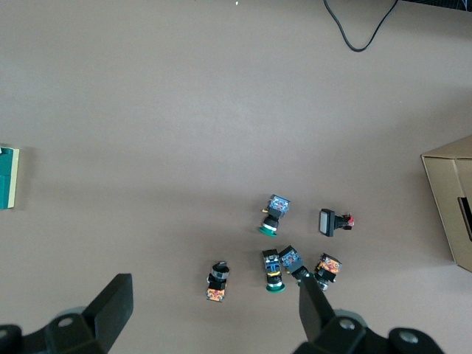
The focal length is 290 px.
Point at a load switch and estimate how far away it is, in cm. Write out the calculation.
Pixel: (9, 178)
Edge pixels: (9, 147), (9, 208)
Size in pixels = 208 - 147 = 61 px
Physical size ≈ 12.0 cm
Depth = focal length · physical size / size in pixels = 290 · 12.0 / 61 = 57.0 cm
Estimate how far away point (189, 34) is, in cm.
54.4
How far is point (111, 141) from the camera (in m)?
0.562
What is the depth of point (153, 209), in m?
0.574
